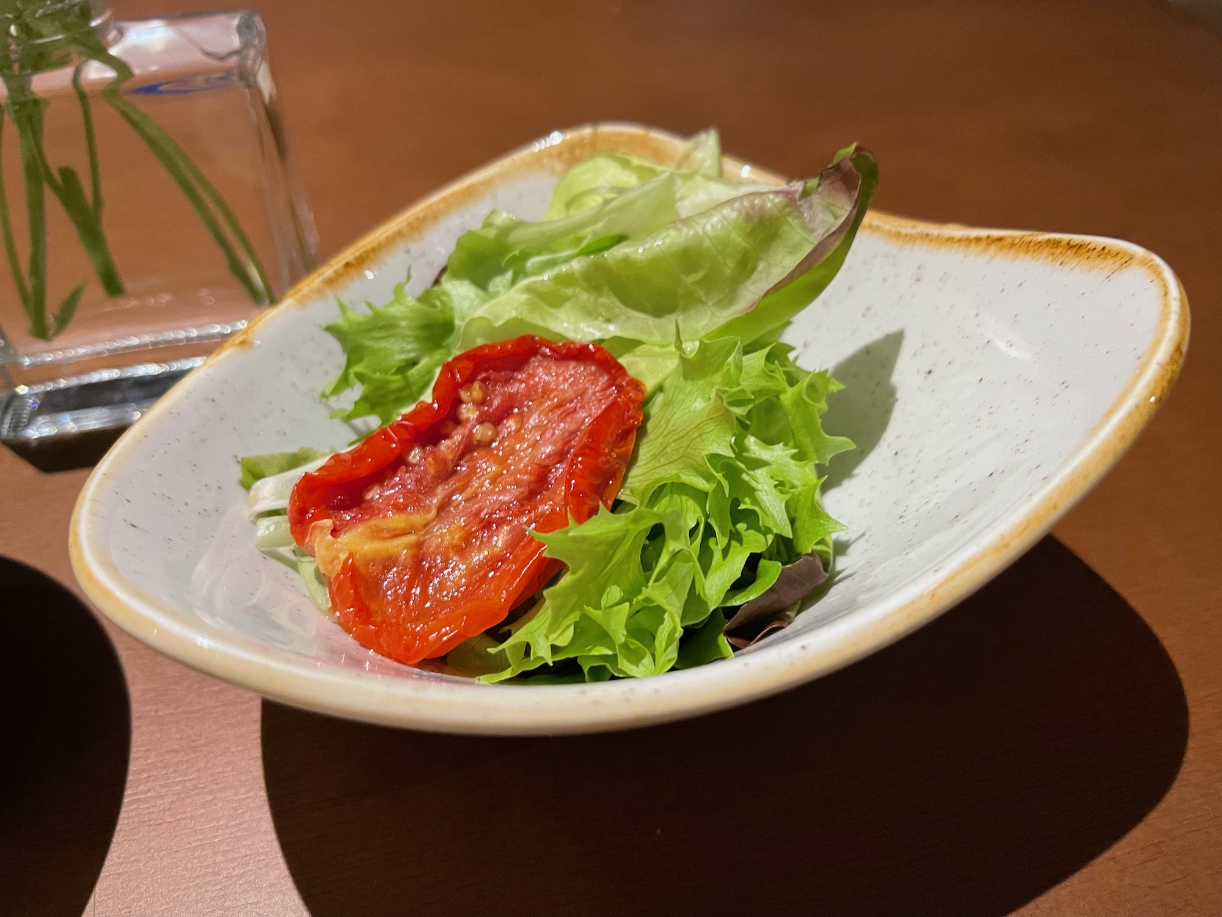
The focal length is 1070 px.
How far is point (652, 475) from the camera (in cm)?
17.1
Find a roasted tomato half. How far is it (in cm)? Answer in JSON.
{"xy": [467, 493], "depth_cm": 17.5}
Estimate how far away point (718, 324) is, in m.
0.188
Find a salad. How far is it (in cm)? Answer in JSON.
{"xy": [583, 429], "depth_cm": 17.5}
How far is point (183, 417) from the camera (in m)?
0.179
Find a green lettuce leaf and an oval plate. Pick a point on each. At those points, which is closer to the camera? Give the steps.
Green lettuce leaf: pixel (674, 271), depth ≈ 19.0 cm
Oval plate: pixel (918, 484), depth ≈ 17.0 cm
Depths: 17.0 < 19.0
Closer: oval plate
